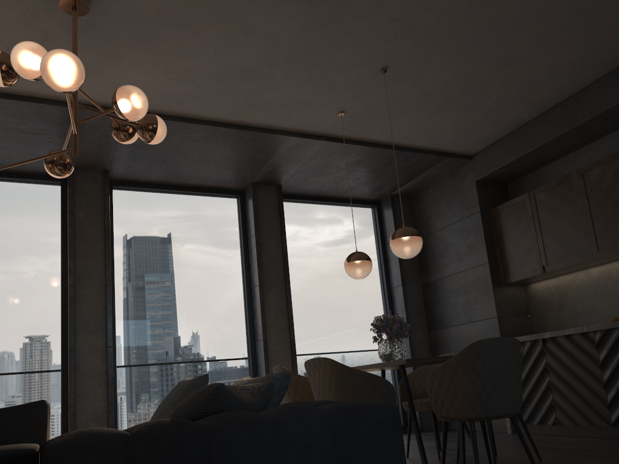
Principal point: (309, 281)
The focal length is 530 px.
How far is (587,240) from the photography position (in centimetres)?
491

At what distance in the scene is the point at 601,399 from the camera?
14.9 ft

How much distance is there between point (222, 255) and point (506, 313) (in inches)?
127

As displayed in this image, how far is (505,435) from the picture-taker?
17.5 ft

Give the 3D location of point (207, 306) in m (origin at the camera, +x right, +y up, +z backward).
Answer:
(-1.12, -0.28, -5.89)

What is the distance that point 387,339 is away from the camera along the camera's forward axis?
4.05 m

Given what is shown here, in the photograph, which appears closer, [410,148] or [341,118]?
[341,118]

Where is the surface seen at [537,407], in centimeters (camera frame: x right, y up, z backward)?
(220, -122, -514)

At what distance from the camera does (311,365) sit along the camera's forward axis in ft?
11.3

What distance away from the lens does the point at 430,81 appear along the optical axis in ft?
14.6

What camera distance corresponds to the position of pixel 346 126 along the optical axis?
5099 millimetres

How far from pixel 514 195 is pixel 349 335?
2.52 meters

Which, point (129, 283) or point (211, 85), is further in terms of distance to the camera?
point (129, 283)

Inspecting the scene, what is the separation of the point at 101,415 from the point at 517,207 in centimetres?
466

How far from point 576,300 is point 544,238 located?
720 millimetres

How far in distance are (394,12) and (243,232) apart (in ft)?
10.5

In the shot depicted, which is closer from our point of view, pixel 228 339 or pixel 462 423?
pixel 462 423

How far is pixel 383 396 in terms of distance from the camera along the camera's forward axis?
131 inches

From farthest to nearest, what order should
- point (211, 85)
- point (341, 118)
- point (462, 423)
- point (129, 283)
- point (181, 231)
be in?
point (181, 231) > point (129, 283) > point (341, 118) > point (211, 85) > point (462, 423)

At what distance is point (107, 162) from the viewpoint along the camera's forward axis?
17.3ft

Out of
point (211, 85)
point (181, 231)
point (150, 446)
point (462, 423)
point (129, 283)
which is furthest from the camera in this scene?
point (181, 231)

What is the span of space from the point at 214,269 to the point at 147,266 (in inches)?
28.8

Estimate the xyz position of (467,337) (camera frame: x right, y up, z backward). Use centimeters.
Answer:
(181, -65, -613)
